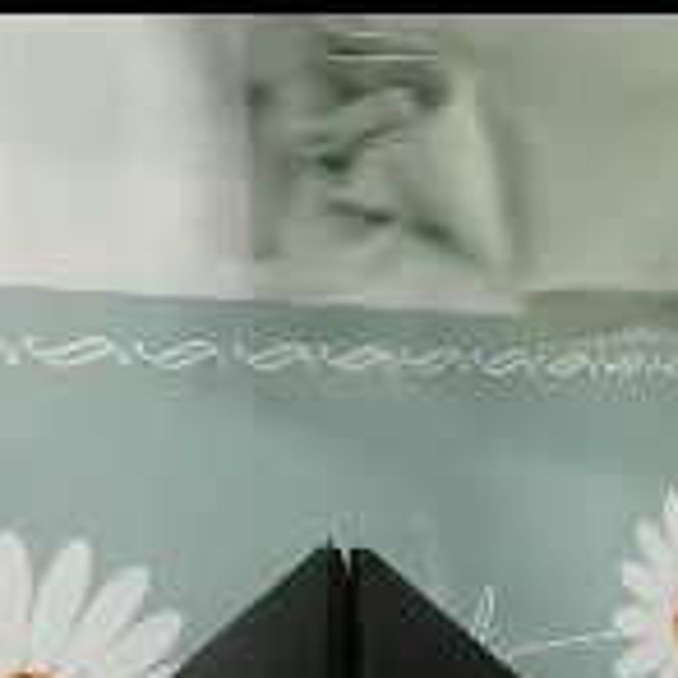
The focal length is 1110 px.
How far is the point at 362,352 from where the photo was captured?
39.0 centimetres

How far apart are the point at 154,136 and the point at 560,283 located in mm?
178

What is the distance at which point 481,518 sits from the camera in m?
0.415

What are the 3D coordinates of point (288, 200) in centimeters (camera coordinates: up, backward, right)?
(4.6, -37.8, -1.7)

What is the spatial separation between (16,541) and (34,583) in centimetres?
1.3

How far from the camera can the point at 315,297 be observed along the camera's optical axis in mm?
381

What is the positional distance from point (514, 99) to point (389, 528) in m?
0.175

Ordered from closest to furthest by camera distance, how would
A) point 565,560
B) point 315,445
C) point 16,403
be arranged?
point 16,403 → point 315,445 → point 565,560

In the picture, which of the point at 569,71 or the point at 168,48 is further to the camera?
the point at 569,71

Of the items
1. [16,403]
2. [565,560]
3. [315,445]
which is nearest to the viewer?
[16,403]

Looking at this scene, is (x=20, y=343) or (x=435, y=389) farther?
(x=435, y=389)

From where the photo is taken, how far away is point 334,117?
1.282 ft

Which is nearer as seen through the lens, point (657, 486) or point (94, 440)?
point (94, 440)

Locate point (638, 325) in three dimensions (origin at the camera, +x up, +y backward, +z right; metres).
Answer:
(0.006, -0.471, 0.128)

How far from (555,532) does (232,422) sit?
0.495 ft

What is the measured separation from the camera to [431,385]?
40.6 cm

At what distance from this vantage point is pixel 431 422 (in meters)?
0.405

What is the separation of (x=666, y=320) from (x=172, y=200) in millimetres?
235

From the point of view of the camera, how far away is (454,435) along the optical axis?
410 mm

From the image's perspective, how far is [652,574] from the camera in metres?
0.465

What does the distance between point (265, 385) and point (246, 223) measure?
0.053 meters

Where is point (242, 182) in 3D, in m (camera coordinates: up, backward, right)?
(0.051, -0.368, -0.032)

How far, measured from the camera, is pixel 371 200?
1.303ft
